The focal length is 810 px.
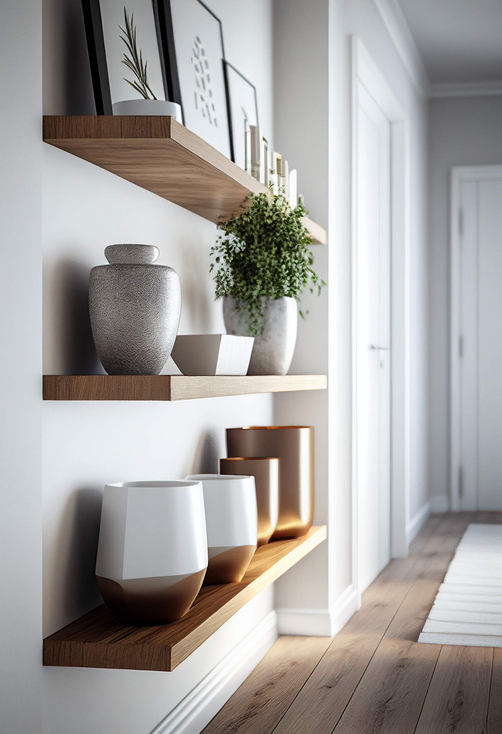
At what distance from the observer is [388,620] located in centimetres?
284

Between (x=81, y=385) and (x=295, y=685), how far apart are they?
134cm

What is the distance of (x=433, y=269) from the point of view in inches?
210

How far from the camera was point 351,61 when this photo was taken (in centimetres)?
297

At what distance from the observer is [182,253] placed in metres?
1.90

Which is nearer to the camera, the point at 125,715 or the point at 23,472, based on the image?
the point at 23,472

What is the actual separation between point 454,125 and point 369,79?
208 cm

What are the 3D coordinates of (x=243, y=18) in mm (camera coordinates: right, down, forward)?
(-21, -1036, 2400)

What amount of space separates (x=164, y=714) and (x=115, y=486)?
673 millimetres

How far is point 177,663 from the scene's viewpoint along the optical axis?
128cm

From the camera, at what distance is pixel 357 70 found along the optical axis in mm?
3152

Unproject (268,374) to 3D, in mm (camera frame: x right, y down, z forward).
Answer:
(45, 18, 2059)

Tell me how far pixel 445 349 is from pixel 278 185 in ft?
11.3

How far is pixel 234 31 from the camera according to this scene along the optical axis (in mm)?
2307

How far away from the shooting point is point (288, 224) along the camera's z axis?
6.44 ft

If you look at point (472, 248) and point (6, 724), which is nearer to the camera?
point (6, 724)

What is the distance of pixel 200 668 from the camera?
1.98 m

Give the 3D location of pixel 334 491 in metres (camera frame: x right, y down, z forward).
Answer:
(0.28, 0.42, 2.73)

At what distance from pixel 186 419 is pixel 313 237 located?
28.3 inches

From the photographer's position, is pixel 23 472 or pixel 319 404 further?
pixel 319 404

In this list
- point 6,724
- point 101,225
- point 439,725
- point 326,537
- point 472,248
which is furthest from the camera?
point 472,248

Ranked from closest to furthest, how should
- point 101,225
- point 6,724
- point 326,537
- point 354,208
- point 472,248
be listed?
point 6,724
point 101,225
point 326,537
point 354,208
point 472,248

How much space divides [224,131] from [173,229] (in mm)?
394
